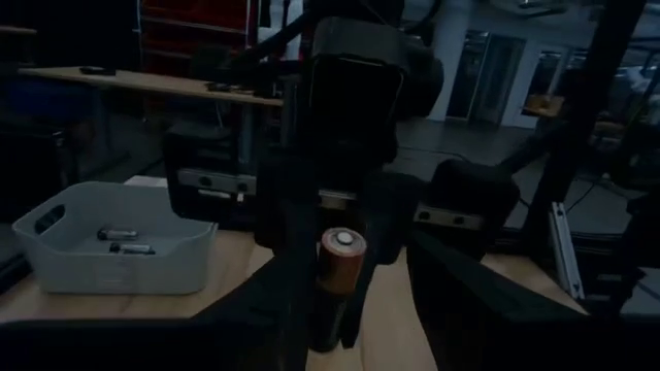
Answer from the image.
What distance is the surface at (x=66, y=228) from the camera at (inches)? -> Approximately 16 inches.
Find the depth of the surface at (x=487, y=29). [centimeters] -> Approximately 454 centimeters.
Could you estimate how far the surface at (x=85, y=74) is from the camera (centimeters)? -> Approximately 239 centimeters.
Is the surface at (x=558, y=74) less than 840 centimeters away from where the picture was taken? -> Yes.
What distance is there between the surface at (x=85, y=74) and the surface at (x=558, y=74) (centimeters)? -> Approximately 541 centimeters.
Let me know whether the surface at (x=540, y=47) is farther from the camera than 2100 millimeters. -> Yes.
